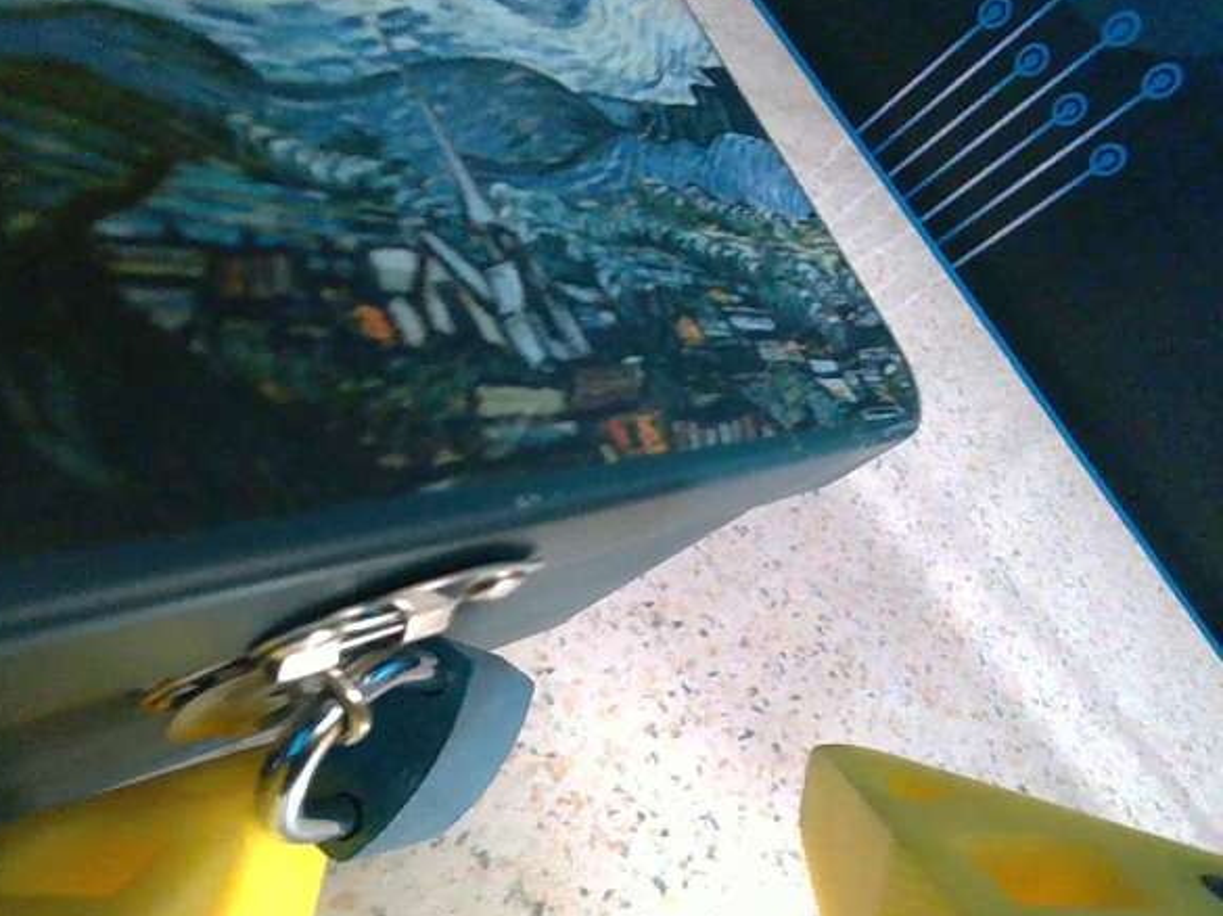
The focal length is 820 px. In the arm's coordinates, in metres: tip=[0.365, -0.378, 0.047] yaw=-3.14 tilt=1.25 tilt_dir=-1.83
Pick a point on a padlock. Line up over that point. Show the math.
Padlock: pixel (398, 741)
Going straight down, the gripper lands at: (416, 848)
Gap right in the image ~ -0.022 m
Gap up in the image ~ -0.001 m
Image right, in the arm's axes = (cos(yaw), sin(yaw)) = (cos(-3.14), sin(-3.14)) = (-1.000, -0.002)
Image up, in the arm's axes = (-sin(yaw), cos(yaw)) = (0.002, -1.000)
Move = gap right * image right + gap up * image up = -0.022 * (-1.000, -0.002) + (-0.001) * (0.002, -1.000) = (0.022, 0.001) m
Target = tip + move = (0.365, -0.378) + (0.022, 0.001) = (0.387, -0.377) m
Distance to move = sqrt(0.022**2 + 0.001**2) = 0.022 m
Already lined up (within 0.02 m)? 0.022 >= 0.02, so no
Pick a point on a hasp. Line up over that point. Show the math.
Hasp: pixel (379, 626)
Going straight down, the gripper lands at: (416, 848)
Gap right in the image ~ -0.036 m
Gap up in the image ~ -0.003 m
Image right, in the arm's axes = (cos(yaw), sin(yaw)) = (cos(-3.14), sin(-3.14)) = (-1.000, -0.002)
Image up, in the arm's axes = (-sin(yaw), cos(yaw)) = (0.002, -1.000)
Move = gap right * image right + gap up * image up = -0.036 * (-1.000, -0.002) + (-0.003) * (0.002, -1.000) = (0.036, 0.003) m
Target = tip + move = (0.365, -0.378) + (0.036, 0.003) = (0.401, -0.375) m
Distance to move = sqrt(0.036**2 + 0.003**2) = 0.036 m
Already lined up (within 0.02 m)? 0.036 >= 0.02, so no
